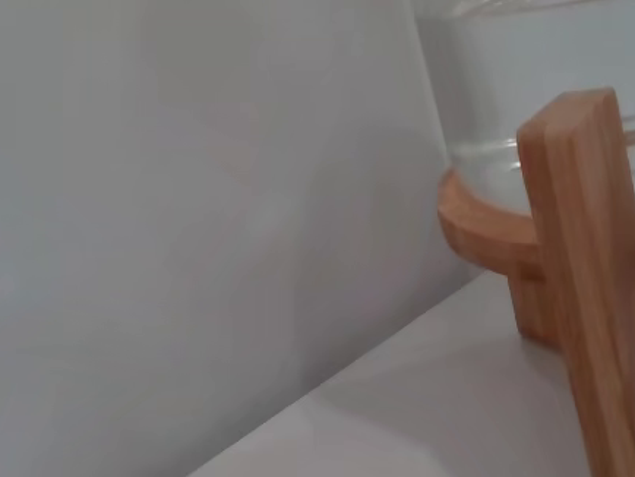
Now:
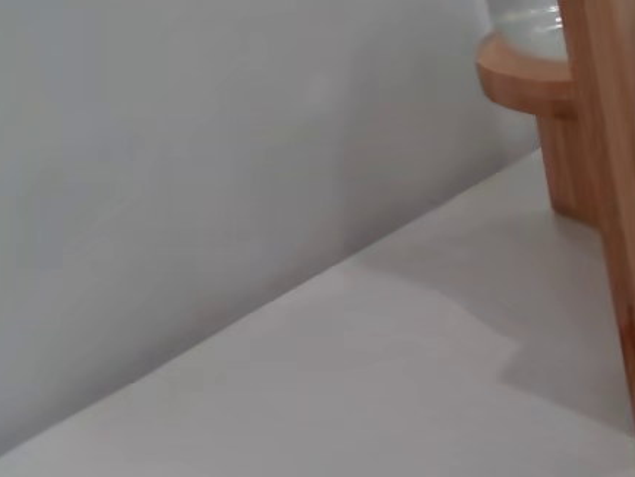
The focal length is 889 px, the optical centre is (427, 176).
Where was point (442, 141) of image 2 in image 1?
[402, 258]
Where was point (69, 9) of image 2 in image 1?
[1, 157]
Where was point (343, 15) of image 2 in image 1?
[296, 138]
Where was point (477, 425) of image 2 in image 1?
out of view
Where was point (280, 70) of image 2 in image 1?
[230, 201]
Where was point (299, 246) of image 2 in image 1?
[252, 384]
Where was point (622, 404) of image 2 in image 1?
out of view
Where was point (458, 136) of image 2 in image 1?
[419, 252]
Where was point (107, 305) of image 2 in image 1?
[42, 470]
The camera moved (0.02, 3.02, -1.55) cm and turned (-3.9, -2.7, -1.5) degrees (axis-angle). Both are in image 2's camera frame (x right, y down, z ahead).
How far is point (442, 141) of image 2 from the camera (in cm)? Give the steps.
In image 1: (402, 258)
Lens distortion: small
Without the rotation = (402, 258) rotated by (3.9, 2.7, 1.5) degrees = (443, 197)
Disparity in y = 197 - 141 = 56 px
Pixels from centre = 197 - 176 = 21 px
Depth = (focal length * move down - pixels from centre * move ahead) / disparity = (889 * 3.02 - 21 * (-1.55)) / 56 = (2684.78 - (-32.55)) / 56 = 2717.33 / 56 = 48.5 cm
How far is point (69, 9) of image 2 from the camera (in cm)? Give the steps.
In image 1: (1, 157)
Lens distortion: small
Without the rotation = (1, 157) rotated by (3.9, 2.7, 1.5) degrees = (51, 87)
Disparity in y = 87 - 9 = 78 px
Pixels from centre = 87 - 176 = -89 px
Depth = (focal length * move down - pixels from centre * move ahead) / disparity = (889 * 3.02 - (-89) * (-1.55)) / 78 = (2684.78 - 137.95) / 78 = 2546.83 / 78 = 32.7 cm
